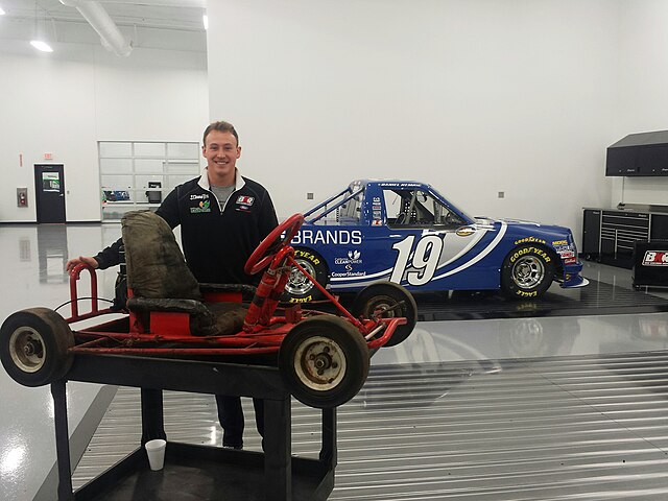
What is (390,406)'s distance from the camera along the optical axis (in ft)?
11.5

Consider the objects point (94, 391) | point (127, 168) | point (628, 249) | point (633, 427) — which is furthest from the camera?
point (127, 168)

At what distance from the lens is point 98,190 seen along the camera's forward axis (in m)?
17.5

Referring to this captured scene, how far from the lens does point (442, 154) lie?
31.7 ft

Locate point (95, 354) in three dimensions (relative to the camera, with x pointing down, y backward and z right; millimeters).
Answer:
(361, -1949, -828)

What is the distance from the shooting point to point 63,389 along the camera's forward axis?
6.70 ft

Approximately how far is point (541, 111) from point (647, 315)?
5144 mm

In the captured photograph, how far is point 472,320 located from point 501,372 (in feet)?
5.11

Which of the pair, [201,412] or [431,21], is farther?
[431,21]

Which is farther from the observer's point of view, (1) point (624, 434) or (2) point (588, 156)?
(2) point (588, 156)

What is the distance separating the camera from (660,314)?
5.85 meters

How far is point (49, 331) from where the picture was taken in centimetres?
192

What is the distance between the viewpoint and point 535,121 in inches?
389

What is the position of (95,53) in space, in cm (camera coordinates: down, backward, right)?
(-598, -1708, -725)

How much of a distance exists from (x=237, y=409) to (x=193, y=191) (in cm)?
107

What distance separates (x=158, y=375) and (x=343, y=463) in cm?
128

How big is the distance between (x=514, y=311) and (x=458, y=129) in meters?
4.71

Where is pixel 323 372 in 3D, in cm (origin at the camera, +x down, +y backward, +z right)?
(41, -188, -4)

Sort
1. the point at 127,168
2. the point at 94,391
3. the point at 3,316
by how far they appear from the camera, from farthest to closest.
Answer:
the point at 127,168 → the point at 3,316 → the point at 94,391

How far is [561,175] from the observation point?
10.0 metres

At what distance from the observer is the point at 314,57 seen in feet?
30.5

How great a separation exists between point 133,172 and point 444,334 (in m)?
15.1
